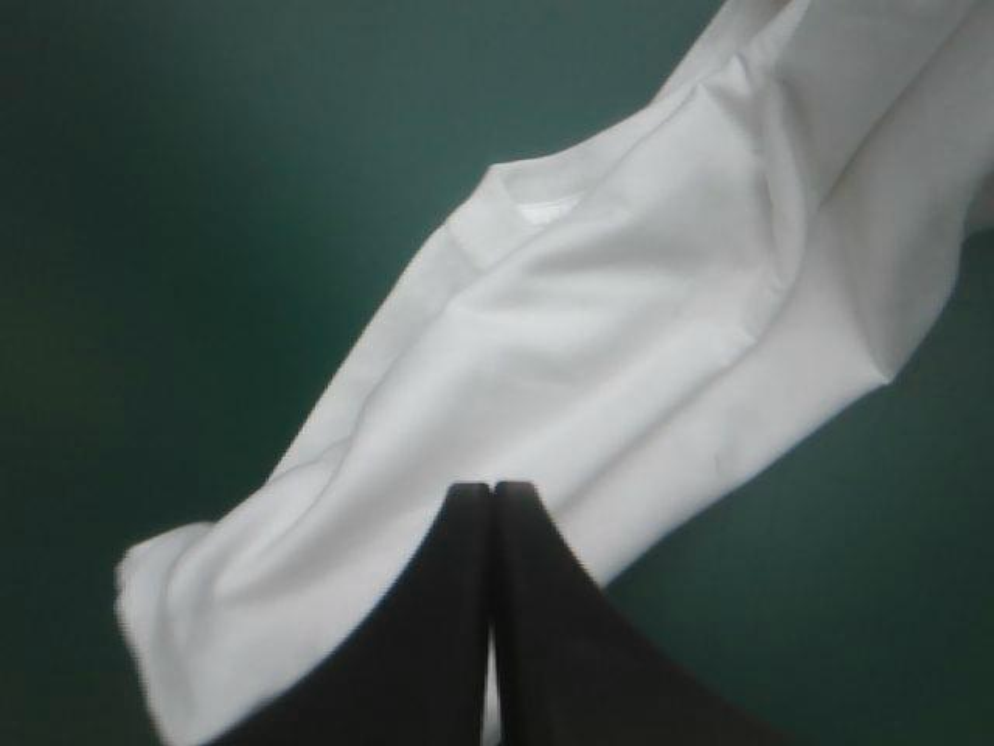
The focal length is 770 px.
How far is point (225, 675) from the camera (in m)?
0.265
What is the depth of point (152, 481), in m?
0.283
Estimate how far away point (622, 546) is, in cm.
24.9
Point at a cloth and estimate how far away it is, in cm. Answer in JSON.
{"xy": [649, 302], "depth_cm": 25.2}
